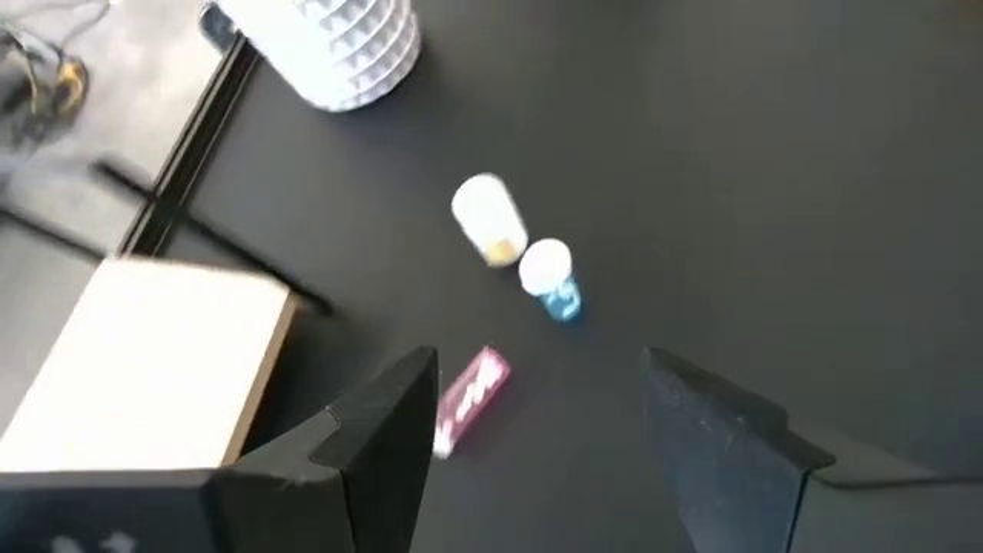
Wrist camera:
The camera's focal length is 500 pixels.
- With respect to the white bottle seen at (483, 206), what is the relative position of the white cap seen at (547, 263) along the camera's left/right, up/down and forward/back axes? I need it in meters. No need to be exact.
- right by 0.03 m, down by 0.03 m and back by 0.03 m
- Given a 0.041 m finger opening, is the white cap seen at (547, 263) narrow enough? Return a boolean.
- true
- The gripper's maximum opening is 0.023 m. Is the white bottle too wide to go between the fingers? Return a boolean.
- true
